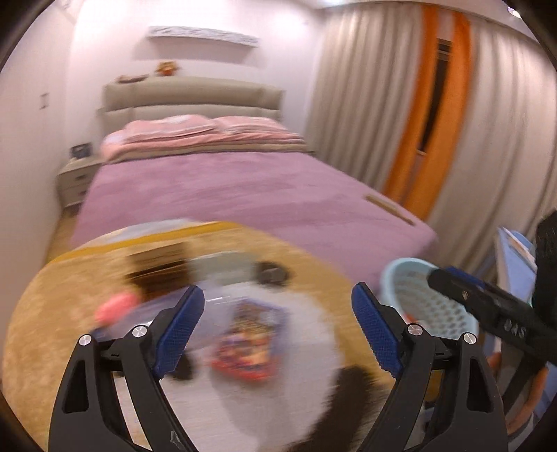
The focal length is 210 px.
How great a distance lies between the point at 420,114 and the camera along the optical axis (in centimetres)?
135.4

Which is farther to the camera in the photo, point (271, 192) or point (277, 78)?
point (277, 78)

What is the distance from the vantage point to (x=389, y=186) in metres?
1.830

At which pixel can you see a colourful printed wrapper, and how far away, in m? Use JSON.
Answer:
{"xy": [249, 342], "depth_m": 0.192}

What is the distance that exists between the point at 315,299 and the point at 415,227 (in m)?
1.063

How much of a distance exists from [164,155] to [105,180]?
48.7 centimetres

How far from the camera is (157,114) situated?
1474 mm

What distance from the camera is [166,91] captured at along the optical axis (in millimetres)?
1440

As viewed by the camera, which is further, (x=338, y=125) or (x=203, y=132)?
(x=338, y=125)

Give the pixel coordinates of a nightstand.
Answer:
(77,177)

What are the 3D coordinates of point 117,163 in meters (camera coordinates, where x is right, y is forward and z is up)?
(-1.053, 1.060, 0.441)

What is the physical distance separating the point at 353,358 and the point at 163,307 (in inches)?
8.42

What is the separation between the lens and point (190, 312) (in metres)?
0.091

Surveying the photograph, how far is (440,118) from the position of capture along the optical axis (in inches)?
47.75

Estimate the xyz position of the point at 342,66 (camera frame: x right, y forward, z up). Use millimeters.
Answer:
(724, 1823, 1855)

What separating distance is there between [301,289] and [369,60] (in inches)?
93.33

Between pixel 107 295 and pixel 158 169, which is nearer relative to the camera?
pixel 107 295

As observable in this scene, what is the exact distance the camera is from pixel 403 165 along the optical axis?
1.639m

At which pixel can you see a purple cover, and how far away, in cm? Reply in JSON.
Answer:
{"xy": [244, 195], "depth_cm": 93.7}

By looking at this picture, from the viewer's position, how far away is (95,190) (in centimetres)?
75.9
